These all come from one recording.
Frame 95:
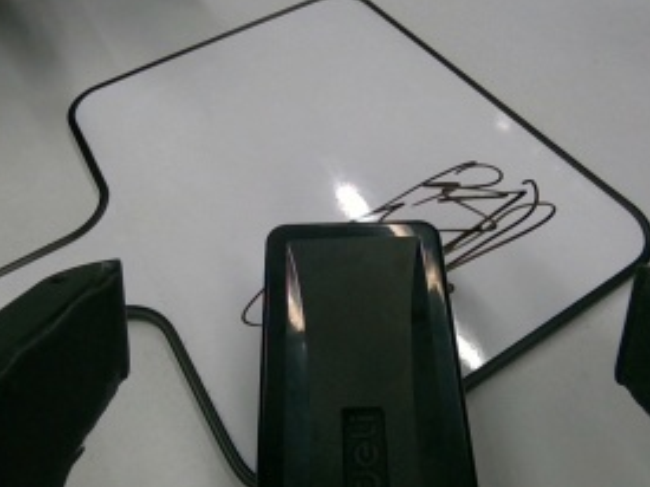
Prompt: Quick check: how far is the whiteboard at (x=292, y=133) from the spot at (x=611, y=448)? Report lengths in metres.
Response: 0.160

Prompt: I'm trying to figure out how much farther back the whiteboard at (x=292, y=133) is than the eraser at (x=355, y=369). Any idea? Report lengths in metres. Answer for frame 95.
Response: 0.093

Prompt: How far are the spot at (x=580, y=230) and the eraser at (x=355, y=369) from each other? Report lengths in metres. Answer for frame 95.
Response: 0.106

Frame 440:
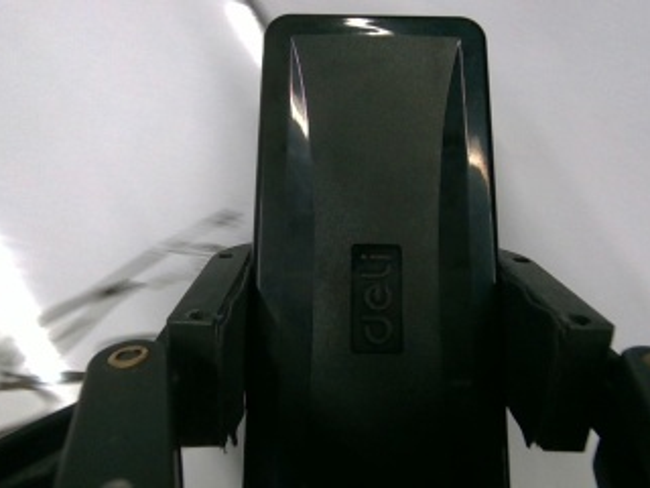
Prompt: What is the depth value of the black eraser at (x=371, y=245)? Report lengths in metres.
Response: 0.076

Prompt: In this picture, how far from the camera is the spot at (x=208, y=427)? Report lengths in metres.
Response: 0.065

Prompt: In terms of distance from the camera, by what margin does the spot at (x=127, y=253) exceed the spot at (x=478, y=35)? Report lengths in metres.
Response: 0.029

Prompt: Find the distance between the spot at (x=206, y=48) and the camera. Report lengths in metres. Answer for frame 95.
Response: 0.259

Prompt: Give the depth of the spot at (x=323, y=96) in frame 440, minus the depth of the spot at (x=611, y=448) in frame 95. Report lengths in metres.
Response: -0.062

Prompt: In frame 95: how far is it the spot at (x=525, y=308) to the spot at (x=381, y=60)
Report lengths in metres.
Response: 0.139

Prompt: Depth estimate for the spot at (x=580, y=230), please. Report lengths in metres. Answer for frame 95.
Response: 0.183

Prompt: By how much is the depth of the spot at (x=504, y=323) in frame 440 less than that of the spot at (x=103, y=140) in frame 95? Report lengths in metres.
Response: 0.148

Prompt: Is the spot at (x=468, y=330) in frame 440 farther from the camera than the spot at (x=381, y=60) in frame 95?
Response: no

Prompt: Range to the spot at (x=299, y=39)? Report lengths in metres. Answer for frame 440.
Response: 0.084

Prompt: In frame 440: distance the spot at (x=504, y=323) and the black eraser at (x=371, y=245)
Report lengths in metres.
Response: 0.027

